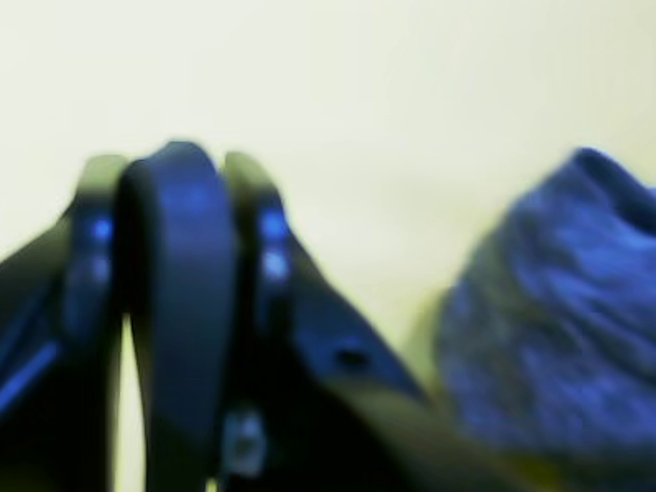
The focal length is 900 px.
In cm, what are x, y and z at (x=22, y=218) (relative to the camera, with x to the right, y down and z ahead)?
(-8.1, -0.7, 22.7)

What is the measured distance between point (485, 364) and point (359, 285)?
39mm

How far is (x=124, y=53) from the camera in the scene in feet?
0.81

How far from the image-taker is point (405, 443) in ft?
0.25

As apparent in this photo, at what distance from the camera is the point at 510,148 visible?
0.26m

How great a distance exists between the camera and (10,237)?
0.738ft

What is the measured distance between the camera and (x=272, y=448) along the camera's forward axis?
0.10m

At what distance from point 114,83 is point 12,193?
0.139ft

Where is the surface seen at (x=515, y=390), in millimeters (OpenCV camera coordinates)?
(42, 34, 216)

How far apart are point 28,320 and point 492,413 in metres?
0.15

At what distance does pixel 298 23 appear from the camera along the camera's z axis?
261 mm

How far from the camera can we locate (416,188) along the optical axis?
0.827 feet

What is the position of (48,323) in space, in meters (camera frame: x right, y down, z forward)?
(-0.028, 0.008, 0.087)

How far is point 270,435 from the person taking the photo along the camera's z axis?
95mm

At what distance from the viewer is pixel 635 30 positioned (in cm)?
28.1
